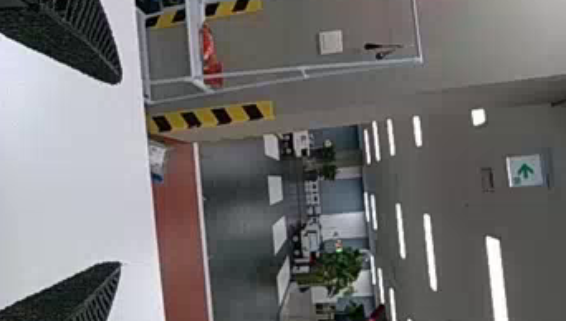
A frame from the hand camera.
**Does pixel (297, 55) sit beyond the 3.4m mark from the camera? Return a boolean.**
False

**Camera-to-pixel (427, 306) range? I need it in meters.**
6.53m.

**What's the distance to pixel (341, 201) from the camera position? I need it in meters.**
9.05m.

**How far is it from pixel (297, 55) over to pixel (237, 62)? I need it in meters.**
0.35m.

